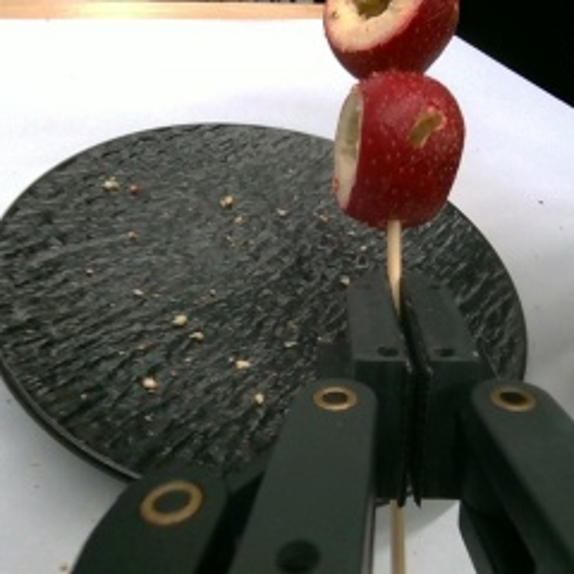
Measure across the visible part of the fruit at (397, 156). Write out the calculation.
Real size ≈ 2.3 cm
Edge pixels: (394, 219), (403, 74)
Apparent size = √((403 − 394)² + (219 − 74)²) = 145 px
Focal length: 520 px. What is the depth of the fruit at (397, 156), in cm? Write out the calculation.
Depth = focal length × real size / apparent size = 520 × 2.3 / 145 = 8.2 cm
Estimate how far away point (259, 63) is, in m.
0.392
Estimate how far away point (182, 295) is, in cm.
20.0
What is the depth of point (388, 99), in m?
0.080
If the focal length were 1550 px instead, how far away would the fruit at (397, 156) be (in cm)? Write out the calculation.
Depth = focal length × real size / apparent size = 1550 × 2.3 / 145 = 24.6 cm
